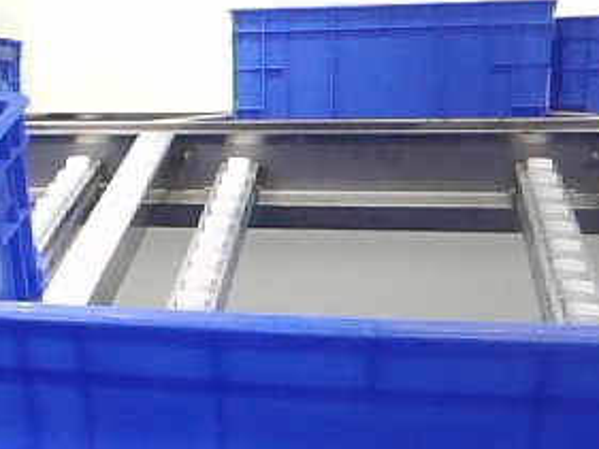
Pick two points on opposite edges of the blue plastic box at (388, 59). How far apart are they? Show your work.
Physical span ≈ 36.8 cm
Opposite edges: (235, 61), (550, 58)
Span in the image = sqrt((550 - 235)^2 + (61 - 58)^2) = 315 px
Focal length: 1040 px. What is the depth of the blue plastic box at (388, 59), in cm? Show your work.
Depth = focal length * physical span / span in the image = 1040 * 36.8 / 315 = 121.5 cm
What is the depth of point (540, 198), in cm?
90.2
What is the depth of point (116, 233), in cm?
87.7
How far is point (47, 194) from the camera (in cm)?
99.8
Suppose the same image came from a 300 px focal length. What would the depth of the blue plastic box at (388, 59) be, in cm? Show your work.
Depth = focal length * physical span / span in the image = 300 * 36.8 / 315 = 35.0 cm
